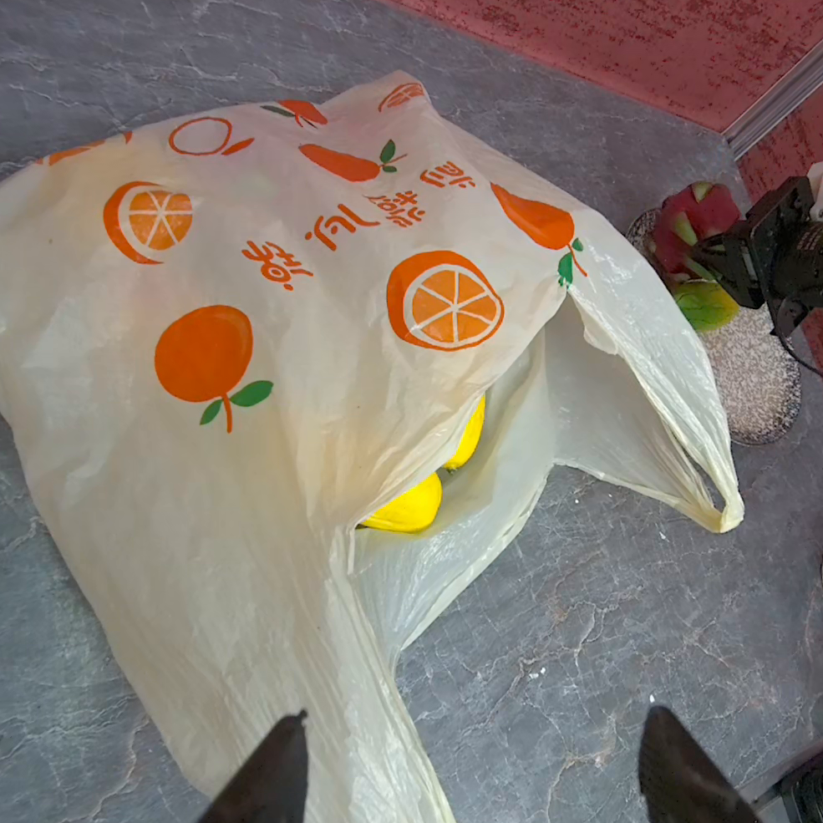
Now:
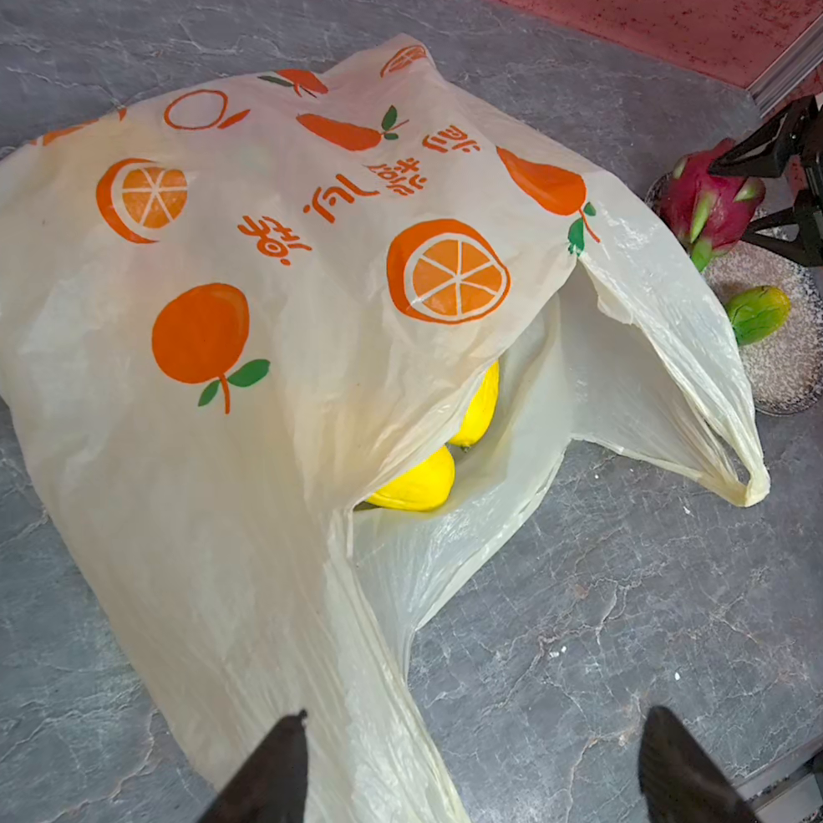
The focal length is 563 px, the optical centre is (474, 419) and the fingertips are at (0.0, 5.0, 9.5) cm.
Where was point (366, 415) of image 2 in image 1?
[366, 437]
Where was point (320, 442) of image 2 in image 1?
[322, 462]
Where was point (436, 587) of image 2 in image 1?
[422, 607]
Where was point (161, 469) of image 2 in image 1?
[163, 484]
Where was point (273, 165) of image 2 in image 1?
[276, 192]
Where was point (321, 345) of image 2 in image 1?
[322, 368]
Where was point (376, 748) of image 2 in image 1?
[372, 760]
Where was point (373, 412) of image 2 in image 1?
[373, 434]
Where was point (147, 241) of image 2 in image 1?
[152, 262]
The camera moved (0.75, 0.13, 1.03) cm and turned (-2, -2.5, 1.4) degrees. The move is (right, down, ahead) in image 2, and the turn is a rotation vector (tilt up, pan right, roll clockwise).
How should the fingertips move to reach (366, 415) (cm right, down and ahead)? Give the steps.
Same point in image 1: (366, 437)
Lens distortion: small
With the camera's turn undone = (366, 437) rotated by (2, 2.5, -1.4) degrees = (392, 420)
Disparity in x = 392 − 366 = 26 px
Pixels from centre = 392 − 474 = -82 px
Depth = (focal length × move right − pixels from centre × move ahead) / disparity = (563 × 0.75 − (-82) × 1.03) / 26 = (422.25 − (-84.46)) / 26 = 506.71 / 26 = 19.5 cm
Right of the camera = (x − centre x) × depth / focal length = (366 − 474) × 19.5 / 563 = -3.7 cm
Down from the camera = (y − centre y) × depth / focal length = (415 − 419) × 19.5 / 563 = -0.1 cm
From the fingertips = (right, down, depth) − fingertips = (-3.7, -0.1, 19.5) − (0.0, 5.0, 9.5) = (-3.7, -5.1, 10.0) cm
Would closing now pinch that exact spot? no
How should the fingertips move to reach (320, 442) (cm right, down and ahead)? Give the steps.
Same point in image 1: (322, 462)
Lens distortion: small
With the camera's turn undone = (322, 462) rotated by (2, 2.5, -1.4) degrees = (349, 445)
Disparity in x = 349 − 320 = 29 px
Pixels from centre = 349 − 474 = -125 px
Depth = (focal length × move right − pixels from centre × move ahead) / disparity = (563 × 0.75 − (-125) × 1.03) / 29 = (422.25 − (-128.75)) / 29 = 551 / 29 = 19.0 cm
Right of the camera = (x − centre x) × depth / focal length = (320 − 474) × 19.0 / 563 = -5.2 cm
Down from the camera = (y − centre y) × depth / focal length = (442 − 419) × 19.0 / 563 = 0.8 cm
From the fingertips = (right, down, depth) − fingertips = (-5.2, 0.8, 19.0) − (0.0, 5.0, 9.5) = (-5.2, -4.2, 9.5) cm
Would closing now pinch that exact spot? no
